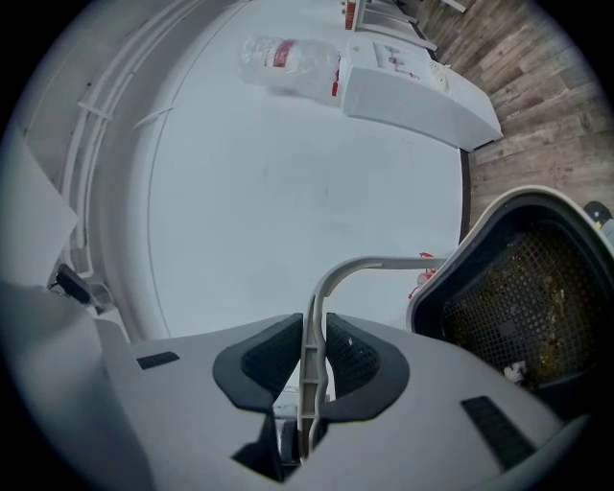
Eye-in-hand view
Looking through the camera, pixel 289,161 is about 61 cm away.
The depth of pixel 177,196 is 67 cm.
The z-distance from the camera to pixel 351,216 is 62 cm.
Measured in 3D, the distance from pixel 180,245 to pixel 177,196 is 30 cm.
